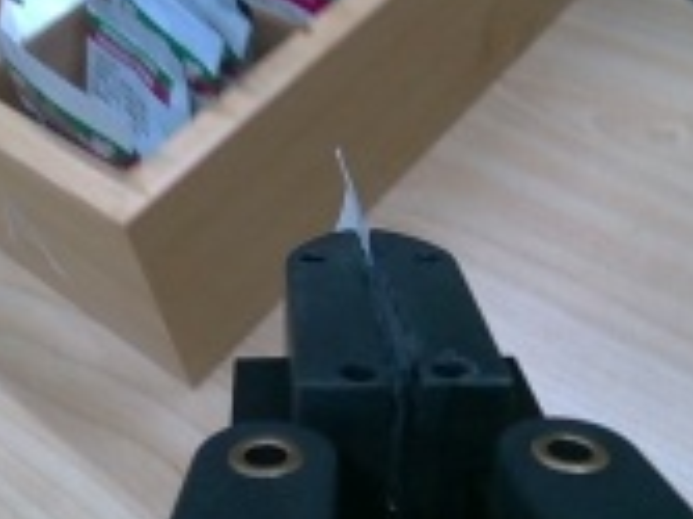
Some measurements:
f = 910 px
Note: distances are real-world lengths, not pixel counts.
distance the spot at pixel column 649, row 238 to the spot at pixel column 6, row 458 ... 206 mm.
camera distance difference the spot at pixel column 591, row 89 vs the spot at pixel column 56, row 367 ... 57 mm.
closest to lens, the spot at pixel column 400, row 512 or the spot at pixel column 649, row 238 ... The spot at pixel column 400, row 512.
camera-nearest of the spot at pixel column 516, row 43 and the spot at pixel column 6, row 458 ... The spot at pixel column 6, row 458.
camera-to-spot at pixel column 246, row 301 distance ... 269 mm.
